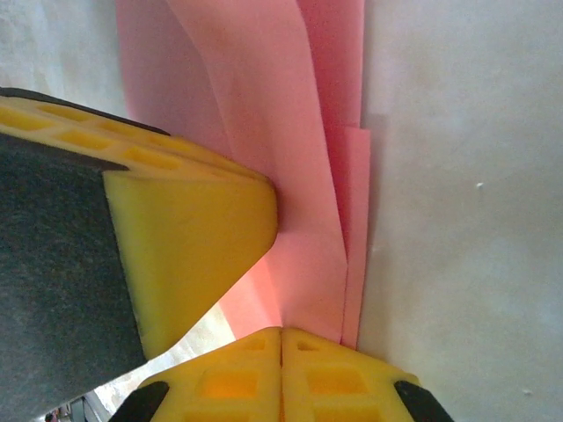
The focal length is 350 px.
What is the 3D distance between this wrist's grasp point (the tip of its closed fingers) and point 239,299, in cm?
2.0

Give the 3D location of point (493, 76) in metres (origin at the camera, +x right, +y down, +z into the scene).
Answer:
(0.031, -0.020, 0.051)

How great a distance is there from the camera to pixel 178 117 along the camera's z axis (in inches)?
4.21

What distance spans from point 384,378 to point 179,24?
0.336 feet

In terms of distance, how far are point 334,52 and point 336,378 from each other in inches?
2.57

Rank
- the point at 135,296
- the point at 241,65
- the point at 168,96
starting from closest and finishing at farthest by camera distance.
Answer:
the point at 135,296, the point at 241,65, the point at 168,96

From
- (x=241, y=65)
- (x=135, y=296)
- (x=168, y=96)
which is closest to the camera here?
(x=135, y=296)

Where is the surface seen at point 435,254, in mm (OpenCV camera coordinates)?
(28, 7, 62)

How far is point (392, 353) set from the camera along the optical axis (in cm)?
7.3

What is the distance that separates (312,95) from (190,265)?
4.1 cm

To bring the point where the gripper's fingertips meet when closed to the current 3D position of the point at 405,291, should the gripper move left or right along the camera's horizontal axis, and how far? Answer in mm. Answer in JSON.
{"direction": "right", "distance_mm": 24}

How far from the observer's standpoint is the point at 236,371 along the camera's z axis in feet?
0.23

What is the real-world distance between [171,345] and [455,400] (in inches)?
2.16

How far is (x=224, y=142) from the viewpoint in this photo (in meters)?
0.09

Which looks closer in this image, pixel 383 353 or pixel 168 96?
pixel 383 353

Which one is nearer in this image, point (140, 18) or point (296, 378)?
point (296, 378)

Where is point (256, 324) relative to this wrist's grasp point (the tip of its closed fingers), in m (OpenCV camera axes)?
(-0.008, -0.003, 0.008)

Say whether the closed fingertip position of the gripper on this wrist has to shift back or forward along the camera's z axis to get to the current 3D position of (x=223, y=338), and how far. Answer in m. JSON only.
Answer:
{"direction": "forward", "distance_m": 0.024}

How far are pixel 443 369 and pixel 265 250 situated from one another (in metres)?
0.04

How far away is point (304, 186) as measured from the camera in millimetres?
77

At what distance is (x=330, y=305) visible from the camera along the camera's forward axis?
0.08 metres

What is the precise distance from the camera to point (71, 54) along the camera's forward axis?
154 mm

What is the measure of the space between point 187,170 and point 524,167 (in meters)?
0.06

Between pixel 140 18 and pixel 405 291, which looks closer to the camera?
pixel 405 291

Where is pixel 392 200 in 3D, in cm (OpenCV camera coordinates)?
(2.1, -0.3, 6.6)

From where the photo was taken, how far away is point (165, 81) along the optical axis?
0.351 feet

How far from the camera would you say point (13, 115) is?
0.06 m
